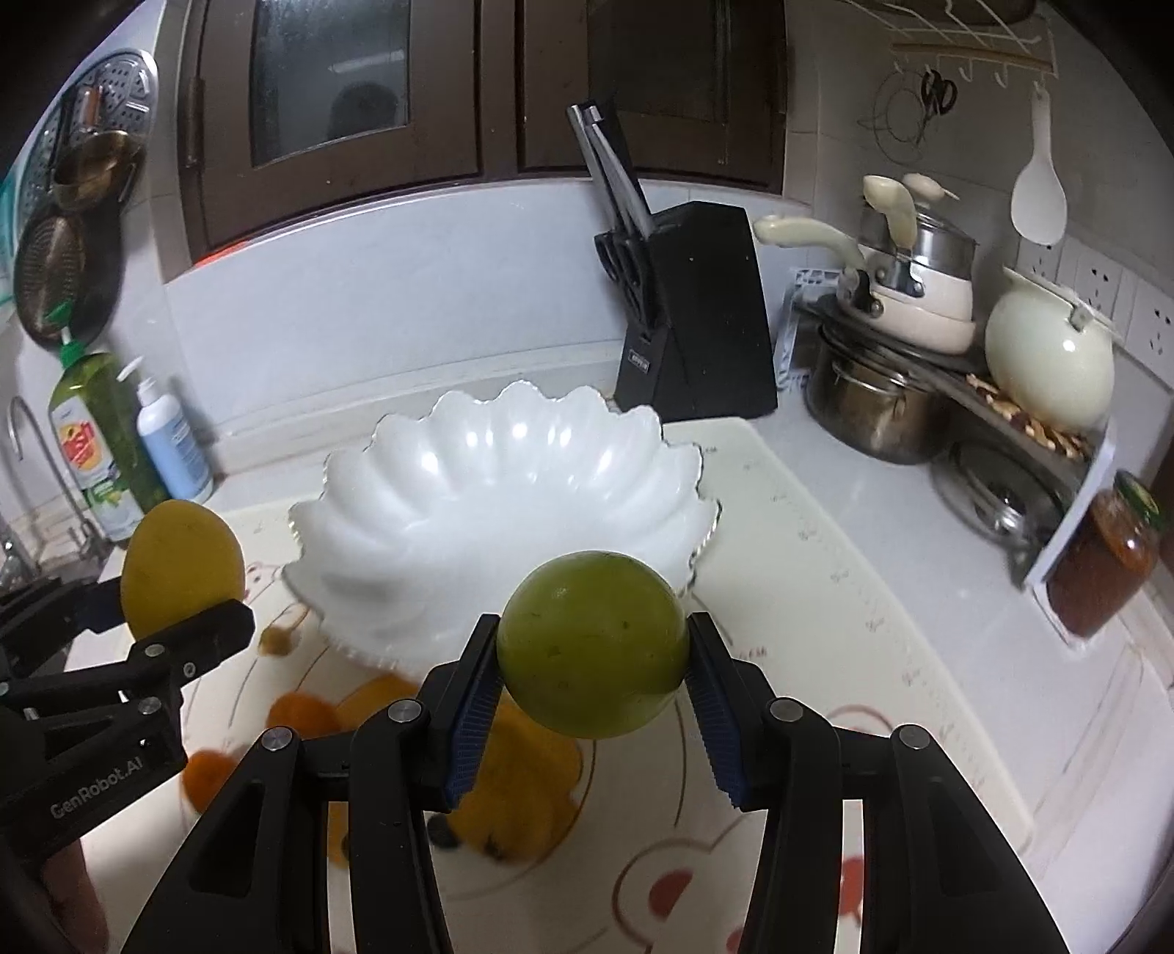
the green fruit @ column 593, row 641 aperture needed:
0.043m
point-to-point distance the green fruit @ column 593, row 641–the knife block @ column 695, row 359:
0.373m
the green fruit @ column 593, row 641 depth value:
0.093m
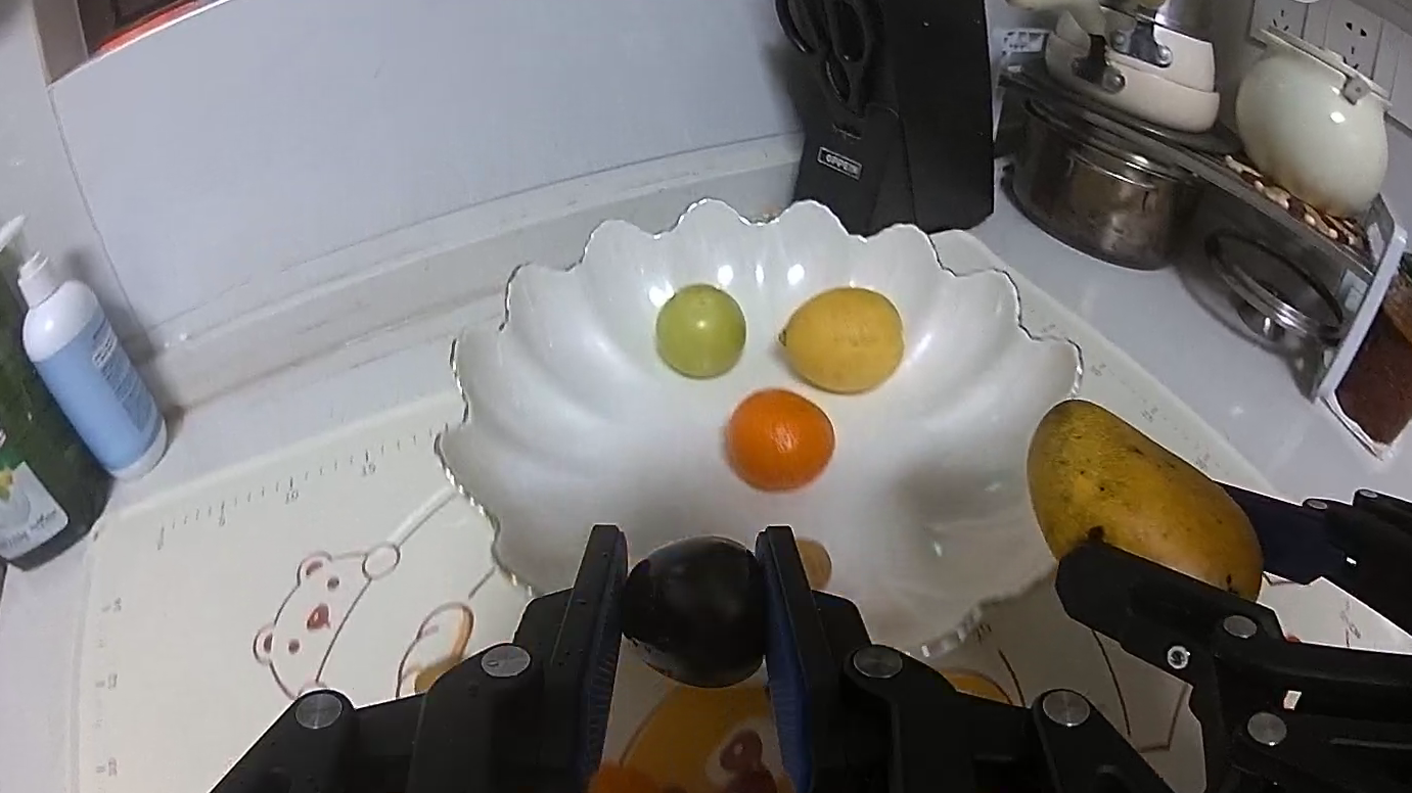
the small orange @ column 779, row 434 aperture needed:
0.047m
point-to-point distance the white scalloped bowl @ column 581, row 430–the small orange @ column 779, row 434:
0.103m
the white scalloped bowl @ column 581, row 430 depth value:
0.310m
